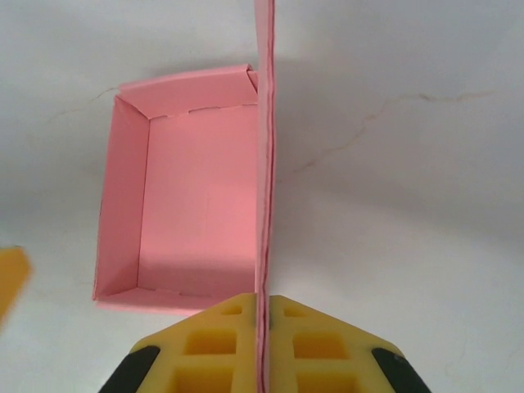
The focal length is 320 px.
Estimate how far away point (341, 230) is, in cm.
22.7
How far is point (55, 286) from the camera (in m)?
0.254
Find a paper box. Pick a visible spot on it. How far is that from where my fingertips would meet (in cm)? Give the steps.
Where the fingertips would meet: pixel (265, 311), depth ≈ 9.4 cm
Paper box: pixel (182, 214), depth ≈ 24.1 cm
Forward = object depth - fingertip depth = 24.1 - 9.4 = 14.7 cm
Right of the fingertips ≈ -5.9 cm
Down from the fingertips ≈ -2.0 cm
Straight-line distance = √(forward² + right² + down²) = √(14.7² + (-5.9)² + (-2.0)²) = 16.0 cm
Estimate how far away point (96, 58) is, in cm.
29.5
